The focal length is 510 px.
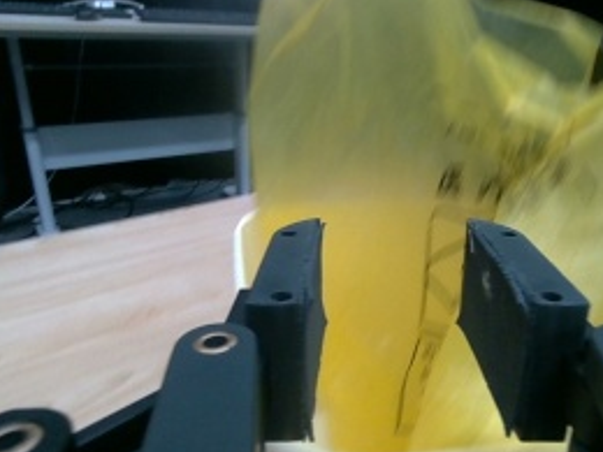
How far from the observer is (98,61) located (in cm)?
185.9

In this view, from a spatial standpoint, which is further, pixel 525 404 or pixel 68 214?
pixel 68 214

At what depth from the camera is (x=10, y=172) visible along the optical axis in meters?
1.837

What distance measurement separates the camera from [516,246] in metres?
0.091

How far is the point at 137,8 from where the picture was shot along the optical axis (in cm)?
165.7

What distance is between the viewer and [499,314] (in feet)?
0.276

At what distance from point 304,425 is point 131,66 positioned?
2.012 meters

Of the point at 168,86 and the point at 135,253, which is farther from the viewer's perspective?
the point at 168,86

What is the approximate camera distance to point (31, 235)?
1.791 m

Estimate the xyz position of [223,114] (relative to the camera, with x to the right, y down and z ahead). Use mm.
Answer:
(-305, -446, 2062)

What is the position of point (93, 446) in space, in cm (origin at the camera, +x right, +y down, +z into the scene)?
(-2.5, 2.7, 6.2)

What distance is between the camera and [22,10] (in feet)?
4.663

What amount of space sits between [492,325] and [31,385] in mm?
333

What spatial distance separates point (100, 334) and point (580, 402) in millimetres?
368

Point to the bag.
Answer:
[548,165]

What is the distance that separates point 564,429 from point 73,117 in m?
2.063

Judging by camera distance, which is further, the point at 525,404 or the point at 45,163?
the point at 45,163

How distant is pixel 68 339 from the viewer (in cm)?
37.6
